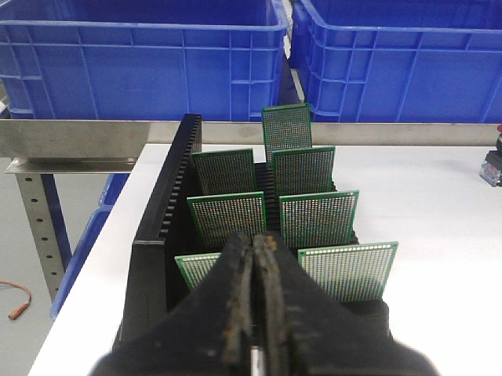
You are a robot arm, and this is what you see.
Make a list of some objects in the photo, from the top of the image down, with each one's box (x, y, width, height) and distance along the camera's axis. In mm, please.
blue plastic crate: [290, 0, 212, 123]; 554 mm
blue plastic crate: [0, 0, 287, 121]; 541 mm
green circuit board: [262, 103, 50, 64]; 477 mm
green circuit board: [272, 146, 64, 51]; 387 mm
green circuit board: [191, 149, 65, 46]; 393 mm
green circuit board: [279, 190, 80, 58]; 314 mm
green circuit board: [187, 192, 79, 56]; 317 mm
blue plastic crate: [51, 206, 62, 113]; 933 mm
black metal part: [253, 233, 185, 143]; 64 mm
black metal part: [92, 234, 161, 142]; 65 mm
green circuit board: [298, 242, 100, 60]; 255 mm
green circuit board: [174, 252, 46, 39]; 249 mm

